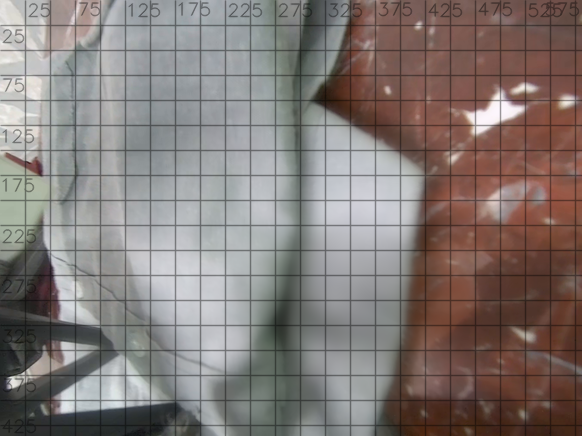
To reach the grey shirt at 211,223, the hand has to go left.
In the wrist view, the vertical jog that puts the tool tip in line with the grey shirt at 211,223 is 5 cm up.
